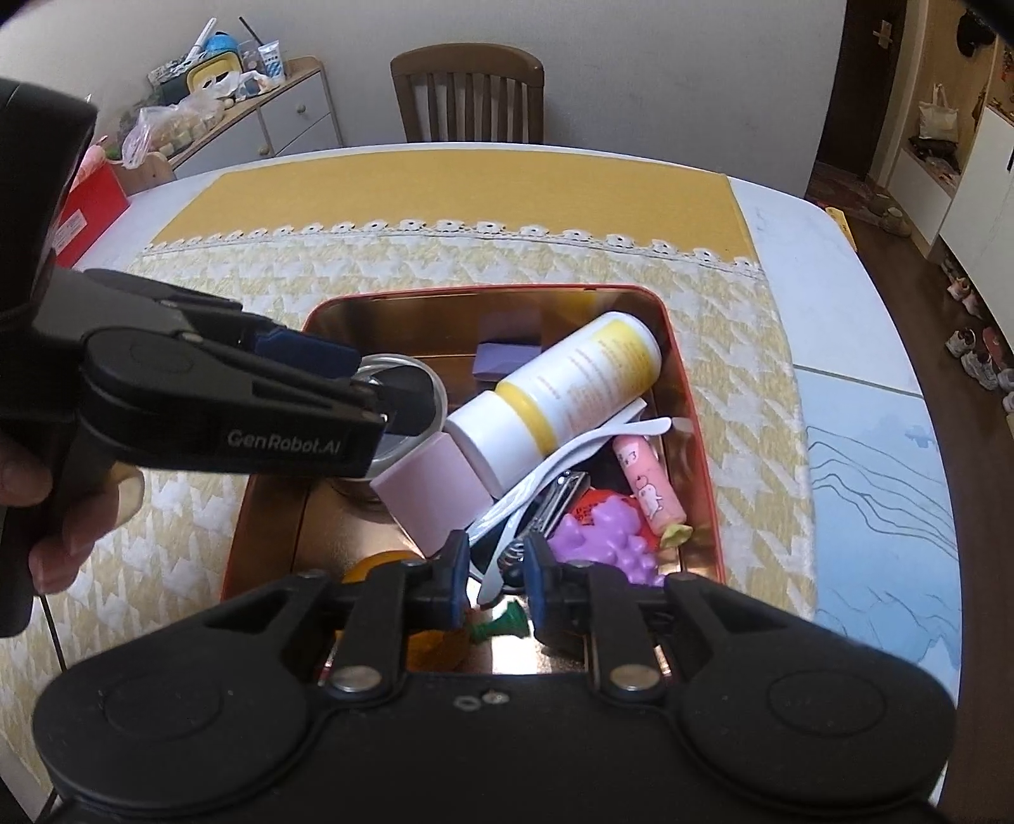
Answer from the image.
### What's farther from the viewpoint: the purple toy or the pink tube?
pink tube

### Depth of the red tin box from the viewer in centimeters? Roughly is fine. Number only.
18

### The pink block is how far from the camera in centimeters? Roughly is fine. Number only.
20

